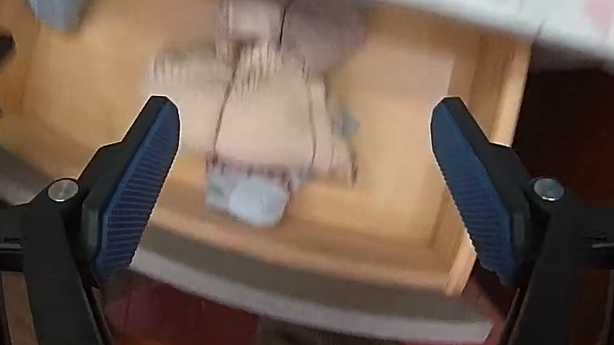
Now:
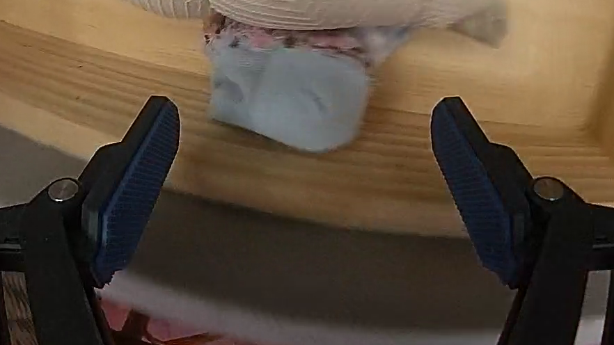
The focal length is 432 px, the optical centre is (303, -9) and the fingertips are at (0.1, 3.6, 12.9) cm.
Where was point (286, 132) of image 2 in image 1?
[243, 215]
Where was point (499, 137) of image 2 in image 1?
[356, 238]
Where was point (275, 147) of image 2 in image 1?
[237, 222]
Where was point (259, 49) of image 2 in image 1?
[234, 174]
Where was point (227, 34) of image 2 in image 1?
[221, 164]
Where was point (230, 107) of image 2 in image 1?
[217, 200]
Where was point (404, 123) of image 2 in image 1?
[308, 224]
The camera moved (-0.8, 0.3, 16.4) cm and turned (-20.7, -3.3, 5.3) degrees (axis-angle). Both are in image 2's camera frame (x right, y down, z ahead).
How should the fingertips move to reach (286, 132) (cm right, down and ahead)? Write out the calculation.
In image 1: (243, 215)
Lens distortion: too large to triangulate
Estimated depth ≈ 14.1 cm
Right of the camera ≈ -0.6 cm
Down from the camera ≈ 4.8 cm
Offset = (right, down, depth) - fingertips = (-0.6, 4.8, 14.1) - (0.1, 3.6, 12.9) = (-0.7, 1.2, 1.2) cm
Between the fingers? maybe
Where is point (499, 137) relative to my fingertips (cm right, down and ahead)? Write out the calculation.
In image 1: (356, 238)
Lens distortion: too large to triangulate
Estimated depth ≈ 18.1 cm
Right of the camera ≈ 9.3 cm
Down from the camera ≈ 6.9 cm
Offset = (right, down, depth) - fingertips = (9.3, 6.9, 18.1) - (0.1, 3.6, 12.9) = (9.2, 3.3, 5.2) cm
Between the fingers? no
